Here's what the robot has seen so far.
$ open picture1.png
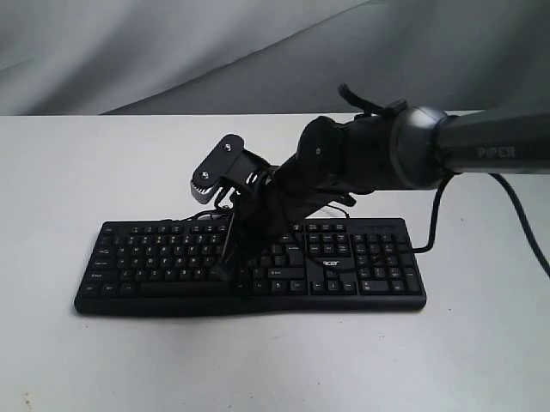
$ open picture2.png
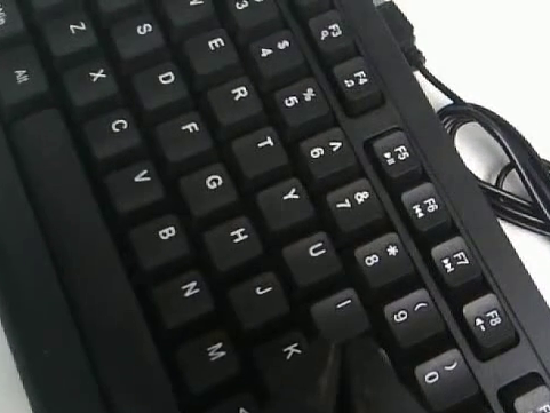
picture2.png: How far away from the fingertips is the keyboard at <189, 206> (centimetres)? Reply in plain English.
The keyboard at <189, 206> is 7.9 centimeters away.

